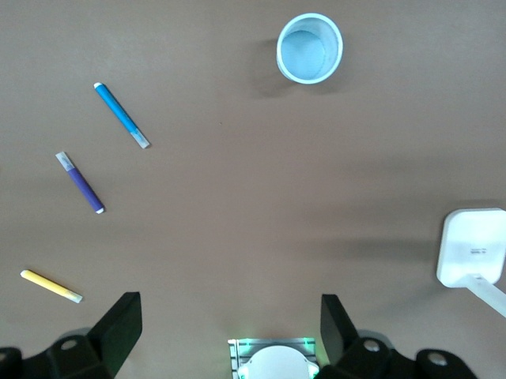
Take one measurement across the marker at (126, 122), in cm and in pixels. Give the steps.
Real size ≈ 13.3 cm
Opposite edges: (96, 83), (146, 147)
Size in the image = √((146 − 96)² + (147 − 83)²) = 81 px
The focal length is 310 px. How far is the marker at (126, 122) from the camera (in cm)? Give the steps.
Depth = focal length × real size / size in the image = 310 × 13.3 / 81 = 50.9 cm
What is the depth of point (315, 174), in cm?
56.8
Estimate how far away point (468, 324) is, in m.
0.668
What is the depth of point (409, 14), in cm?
48.2
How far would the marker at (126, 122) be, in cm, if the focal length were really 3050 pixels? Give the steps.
Depth = focal length × real size / size in the image = 3050 × 13.3 / 81 = 500.8 cm
